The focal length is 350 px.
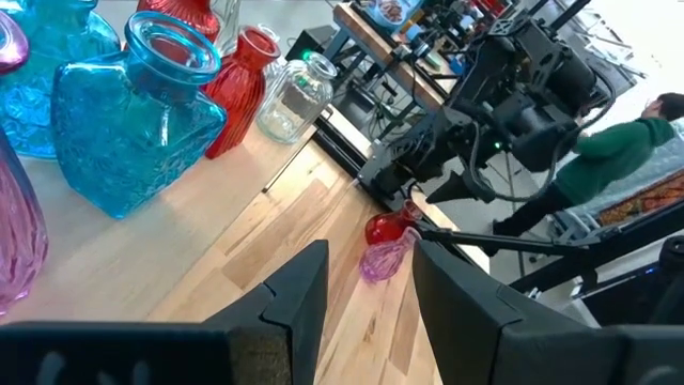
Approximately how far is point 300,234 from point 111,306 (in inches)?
13.75

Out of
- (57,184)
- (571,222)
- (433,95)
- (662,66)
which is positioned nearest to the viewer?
(57,184)

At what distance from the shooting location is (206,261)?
1.372 feet

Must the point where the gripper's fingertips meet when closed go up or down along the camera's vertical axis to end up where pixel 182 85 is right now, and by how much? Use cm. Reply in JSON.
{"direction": "up", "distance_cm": 7.6}

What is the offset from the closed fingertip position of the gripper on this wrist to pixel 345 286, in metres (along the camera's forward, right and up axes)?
(0.430, -0.008, -0.122)

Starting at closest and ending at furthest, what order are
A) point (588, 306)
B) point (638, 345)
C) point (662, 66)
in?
point (638, 345)
point (588, 306)
point (662, 66)

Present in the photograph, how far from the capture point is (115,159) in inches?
7.62

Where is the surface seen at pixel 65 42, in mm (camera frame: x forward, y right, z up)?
(198, -161, 89)

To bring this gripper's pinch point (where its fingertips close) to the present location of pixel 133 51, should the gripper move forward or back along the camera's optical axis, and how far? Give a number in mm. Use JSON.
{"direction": "forward", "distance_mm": 59}

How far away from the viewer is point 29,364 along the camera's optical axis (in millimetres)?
35

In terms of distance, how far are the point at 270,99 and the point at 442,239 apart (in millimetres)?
507

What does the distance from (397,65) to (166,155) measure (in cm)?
160.1

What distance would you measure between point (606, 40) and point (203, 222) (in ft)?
19.13

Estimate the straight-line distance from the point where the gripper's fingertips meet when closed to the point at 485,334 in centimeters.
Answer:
4.9

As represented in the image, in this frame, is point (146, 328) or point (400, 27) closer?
point (146, 328)

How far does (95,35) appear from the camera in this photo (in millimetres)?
206

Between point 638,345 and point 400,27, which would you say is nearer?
point 638,345

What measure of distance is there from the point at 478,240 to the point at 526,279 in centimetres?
13.5

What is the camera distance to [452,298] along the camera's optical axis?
0.254 ft

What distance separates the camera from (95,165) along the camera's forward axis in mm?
198

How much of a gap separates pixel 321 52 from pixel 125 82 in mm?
2032

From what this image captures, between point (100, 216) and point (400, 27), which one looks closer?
point (100, 216)

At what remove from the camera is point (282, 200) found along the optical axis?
1.856 feet

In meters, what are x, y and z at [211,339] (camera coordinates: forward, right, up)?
(0.035, -0.013, -0.015)

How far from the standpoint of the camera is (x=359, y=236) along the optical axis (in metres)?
0.63

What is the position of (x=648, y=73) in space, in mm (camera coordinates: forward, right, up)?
(4233, 3755, 1511)

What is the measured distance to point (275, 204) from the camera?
0.55 metres
